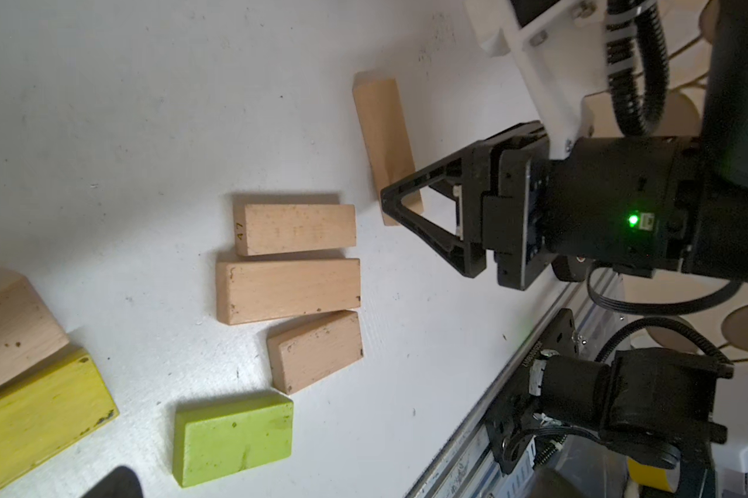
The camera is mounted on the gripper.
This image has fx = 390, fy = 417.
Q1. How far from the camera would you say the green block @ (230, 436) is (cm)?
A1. 19.2 cm from the camera.

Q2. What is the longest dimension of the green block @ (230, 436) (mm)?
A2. Looks like 60 mm.

